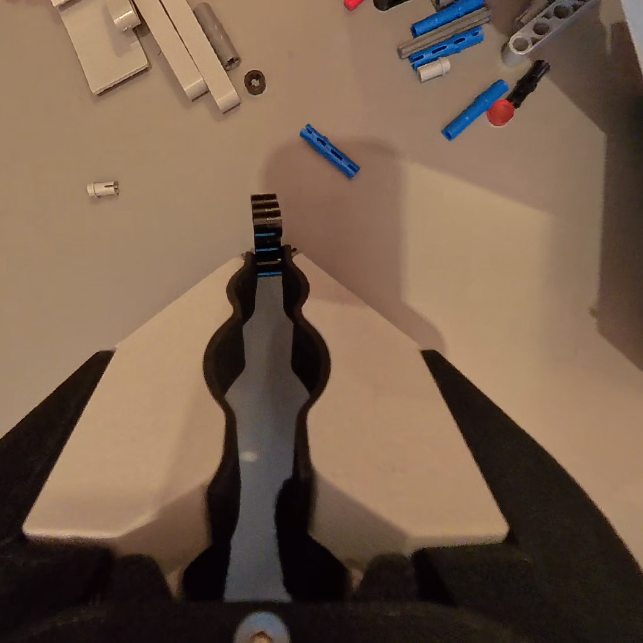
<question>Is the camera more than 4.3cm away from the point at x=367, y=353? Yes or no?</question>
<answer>Yes.</answer>
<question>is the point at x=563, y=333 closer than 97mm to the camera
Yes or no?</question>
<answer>No.</answer>
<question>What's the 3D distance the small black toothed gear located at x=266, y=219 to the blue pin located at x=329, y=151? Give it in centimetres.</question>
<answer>4.7cm.</answer>
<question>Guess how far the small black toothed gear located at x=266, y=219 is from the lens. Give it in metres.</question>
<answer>0.135m.</answer>
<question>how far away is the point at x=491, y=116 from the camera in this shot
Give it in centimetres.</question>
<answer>17.0cm.</answer>
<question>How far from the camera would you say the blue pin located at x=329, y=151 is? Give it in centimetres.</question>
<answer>16.7cm.</answer>
